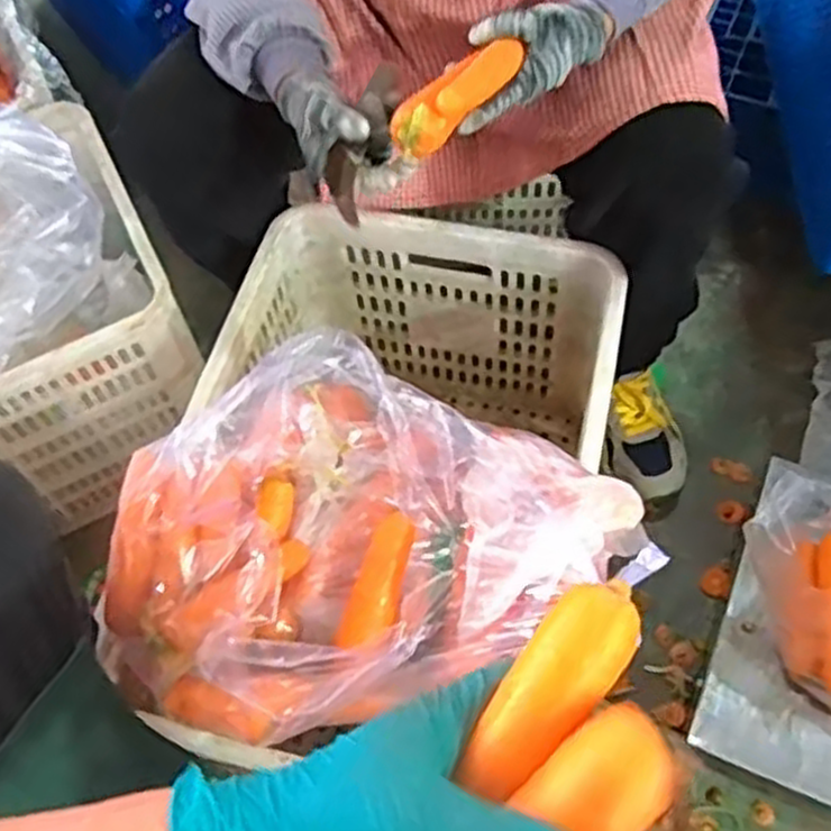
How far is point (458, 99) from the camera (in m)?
0.66
